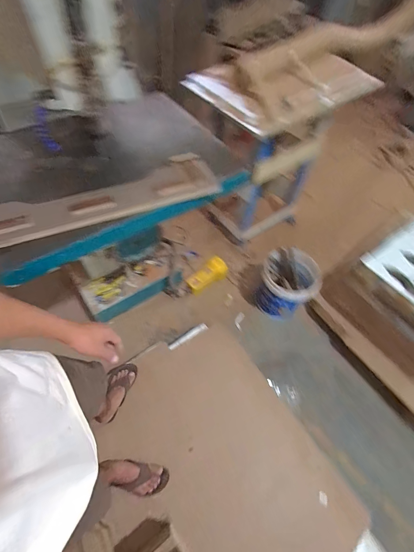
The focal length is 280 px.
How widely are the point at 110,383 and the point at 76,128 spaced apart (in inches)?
39.49

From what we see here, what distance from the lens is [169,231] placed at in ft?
5.718

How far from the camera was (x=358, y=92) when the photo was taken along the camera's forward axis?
1235 mm

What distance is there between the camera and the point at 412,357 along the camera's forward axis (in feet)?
4.413

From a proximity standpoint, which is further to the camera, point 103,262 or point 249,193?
point 249,193

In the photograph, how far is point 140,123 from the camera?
1.059 m

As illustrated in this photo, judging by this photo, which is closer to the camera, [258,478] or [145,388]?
[258,478]

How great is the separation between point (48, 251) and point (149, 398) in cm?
90.4

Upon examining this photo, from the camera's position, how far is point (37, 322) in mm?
444

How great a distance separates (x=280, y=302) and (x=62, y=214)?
1.103m

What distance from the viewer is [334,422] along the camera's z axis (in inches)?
55.67

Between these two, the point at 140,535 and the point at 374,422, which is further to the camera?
the point at 374,422

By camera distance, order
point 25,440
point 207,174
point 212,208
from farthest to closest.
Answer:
point 212,208
point 207,174
point 25,440

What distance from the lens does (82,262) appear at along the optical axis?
1423 millimetres

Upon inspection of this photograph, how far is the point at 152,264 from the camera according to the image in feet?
5.270

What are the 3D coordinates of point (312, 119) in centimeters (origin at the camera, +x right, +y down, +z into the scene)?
(49.2, -73.2, 132.5)

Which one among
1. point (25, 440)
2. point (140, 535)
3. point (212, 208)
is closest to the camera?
point (25, 440)

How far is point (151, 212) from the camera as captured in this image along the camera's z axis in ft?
2.554

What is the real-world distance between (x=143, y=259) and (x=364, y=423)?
1400mm

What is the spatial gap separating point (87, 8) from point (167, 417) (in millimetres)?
1384

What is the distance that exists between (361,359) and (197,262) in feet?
3.381

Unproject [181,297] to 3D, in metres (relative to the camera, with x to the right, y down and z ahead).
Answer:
(-0.149, 0.126, 1.661)

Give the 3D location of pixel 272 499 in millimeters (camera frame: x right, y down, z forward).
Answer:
(251, 859, 1090)
